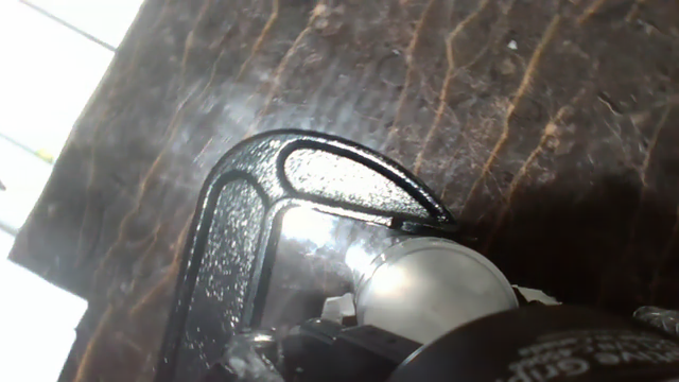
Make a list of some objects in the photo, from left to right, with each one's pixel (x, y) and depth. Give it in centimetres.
black metal part: [222, 284], 26.0 cm
silver metal cylinder: [418, 290], 19.5 cm

